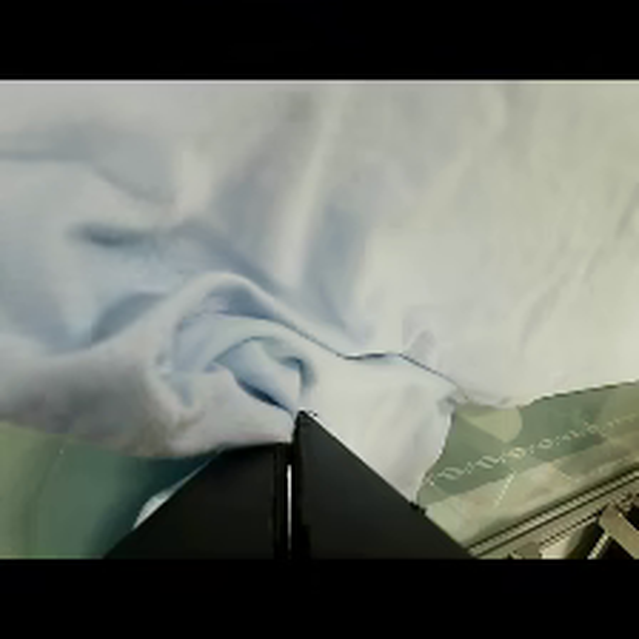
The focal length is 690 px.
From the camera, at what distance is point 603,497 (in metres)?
0.581

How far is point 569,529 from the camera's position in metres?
0.557

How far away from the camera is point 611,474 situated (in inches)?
22.51

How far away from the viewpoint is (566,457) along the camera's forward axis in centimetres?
47.0

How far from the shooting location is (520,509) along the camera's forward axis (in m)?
0.460

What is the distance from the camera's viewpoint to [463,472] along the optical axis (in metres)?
0.366

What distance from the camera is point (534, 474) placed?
0.445 m

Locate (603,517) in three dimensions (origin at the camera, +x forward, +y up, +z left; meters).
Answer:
(0.603, -0.165, -0.269)

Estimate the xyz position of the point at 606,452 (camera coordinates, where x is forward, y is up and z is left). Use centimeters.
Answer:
(52.5, -9.3, -23.7)

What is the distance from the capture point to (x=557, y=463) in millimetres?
463

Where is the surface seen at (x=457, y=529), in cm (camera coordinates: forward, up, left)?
(40.2, -11.7, -9.4)

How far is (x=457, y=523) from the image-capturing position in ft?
1.307
